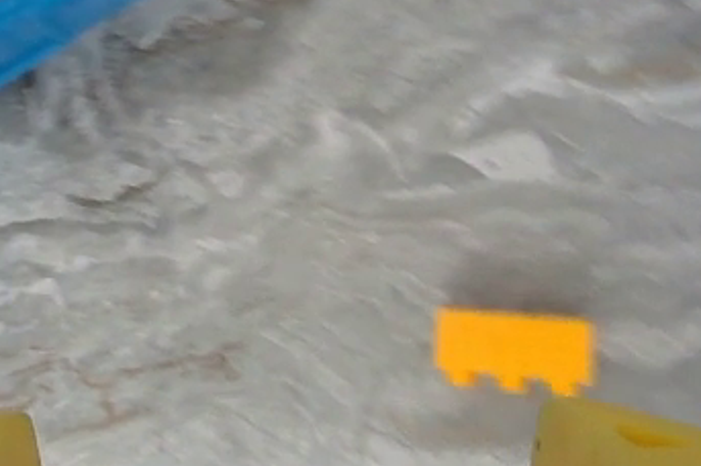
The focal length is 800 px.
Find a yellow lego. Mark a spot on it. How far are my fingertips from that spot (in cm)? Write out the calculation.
Where the fingertips would meet: pixel (285, 444), depth ~ 9.3 cm
Yellow lego: pixel (507, 346), depth ~ 25.1 cm
Ahead = object depth - fingertip depth = 25.1 - 9.3 = 15.8 cm
Right of the fingertips ~ 7.2 cm
Down from the fingertips ~ 2.9 cm
Distance = sqrt(ahead**2 + right**2 + down**2) = sqrt(15.8**2 + 7.2**2 + 2.9**2) = 17.6 cm
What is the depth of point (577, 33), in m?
0.296
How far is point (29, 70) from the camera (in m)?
0.366
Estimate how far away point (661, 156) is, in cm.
27.8
